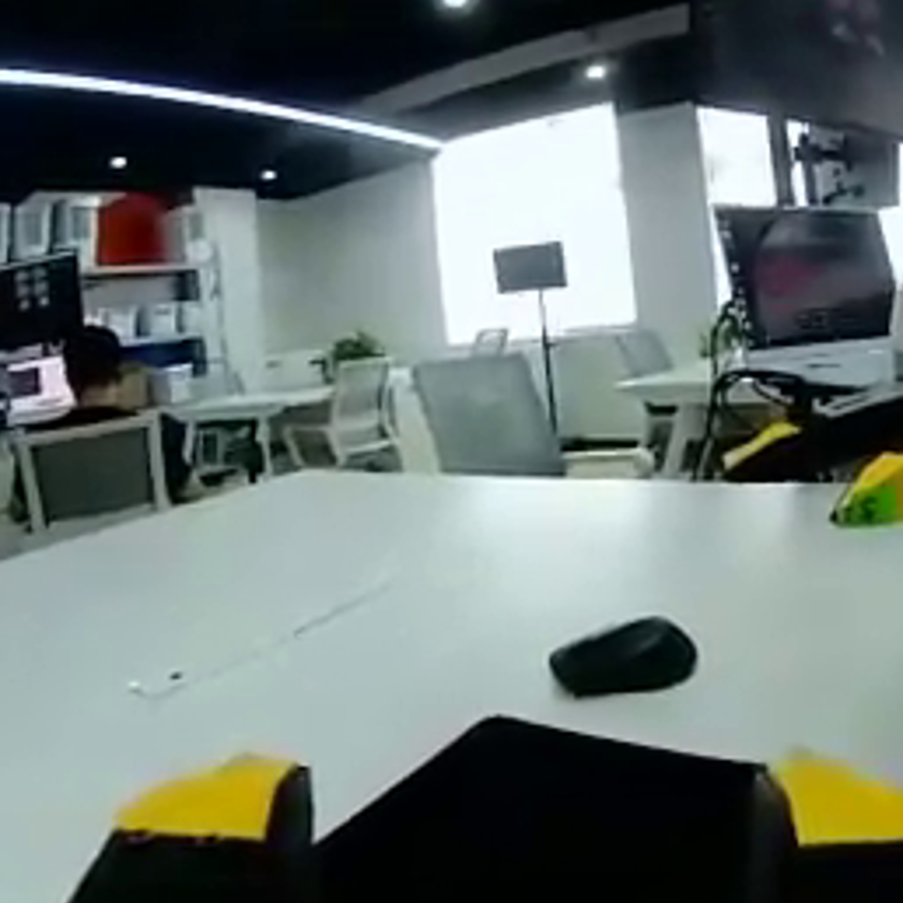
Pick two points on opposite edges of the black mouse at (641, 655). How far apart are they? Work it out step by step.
Actual span ≈ 9.6 cm
Opposite edges: (550, 669), (695, 648)
Apparent span = √((695 − 550)² + (669 − 648)²) = 147 px
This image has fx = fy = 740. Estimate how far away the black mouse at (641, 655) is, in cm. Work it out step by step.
Distance from the camera = focal length × actual span ÷ apparent span = 740 × 9.6 ÷ 147 = 48.3 cm
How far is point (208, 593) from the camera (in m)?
0.697
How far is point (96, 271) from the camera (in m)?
4.425
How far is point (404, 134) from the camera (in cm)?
533.9
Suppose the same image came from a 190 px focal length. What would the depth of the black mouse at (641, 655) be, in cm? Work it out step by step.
Distance from the camera = focal length × actual span ÷ apparent span = 190 × 9.6 ÷ 147 = 12.4 cm
